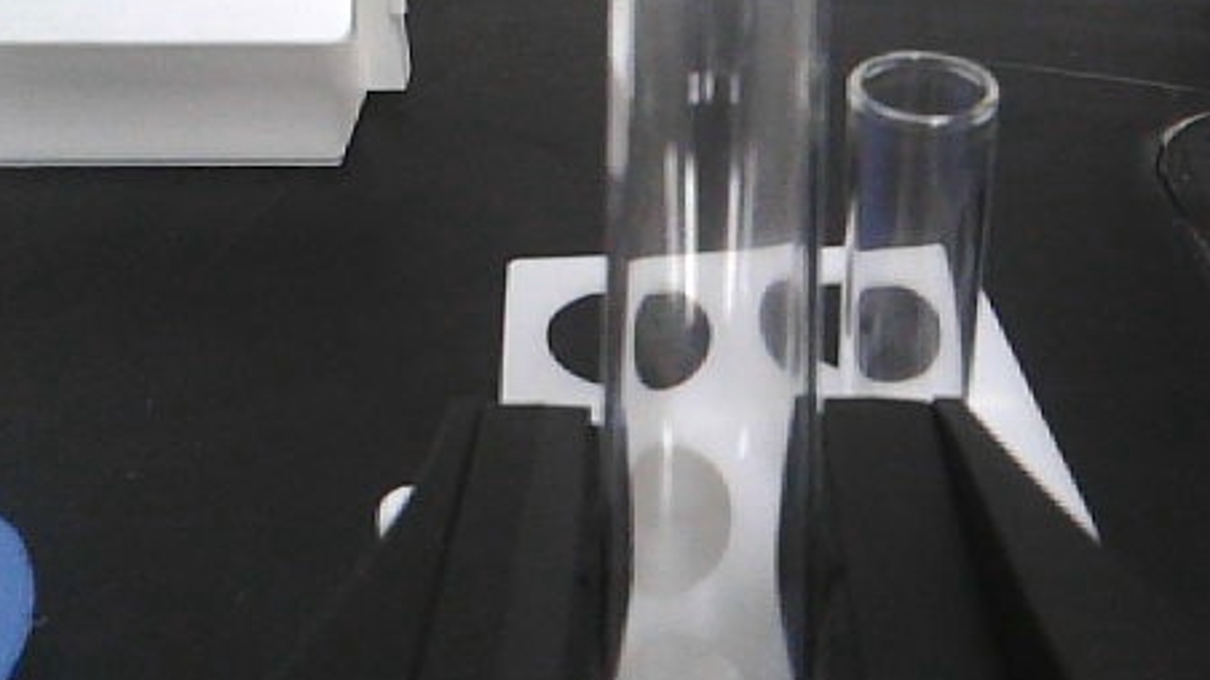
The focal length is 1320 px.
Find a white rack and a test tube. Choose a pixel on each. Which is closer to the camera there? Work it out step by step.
White rack: pixel (916, 360), depth ≈ 19.3 cm
Test tube: pixel (716, 263), depth ≈ 10.7 cm
Depths: 10.7 < 19.3
Closer to the camera: test tube
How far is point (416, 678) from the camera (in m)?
0.077
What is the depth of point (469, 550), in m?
0.090
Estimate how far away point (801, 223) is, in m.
0.108
